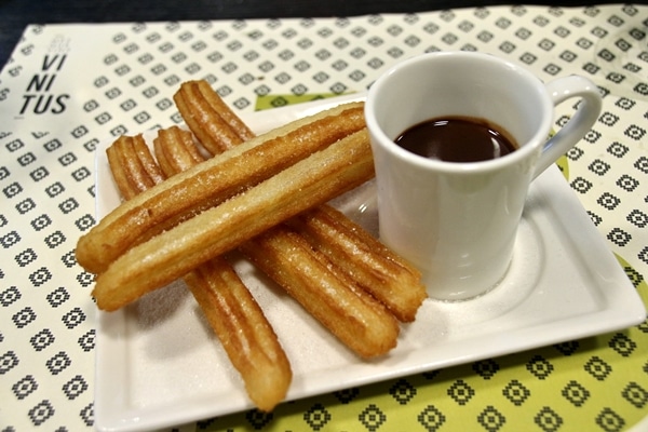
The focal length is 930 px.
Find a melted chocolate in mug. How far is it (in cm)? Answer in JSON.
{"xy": [457, 139], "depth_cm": 37.0}
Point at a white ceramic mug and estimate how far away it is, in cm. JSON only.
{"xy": [469, 192], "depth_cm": 33.4}
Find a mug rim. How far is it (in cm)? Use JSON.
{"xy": [460, 165], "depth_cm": 32.6}
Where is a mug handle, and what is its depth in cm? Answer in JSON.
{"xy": [576, 122], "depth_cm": 36.3}
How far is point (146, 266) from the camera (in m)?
0.35
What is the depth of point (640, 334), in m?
0.37
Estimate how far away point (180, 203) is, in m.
0.37
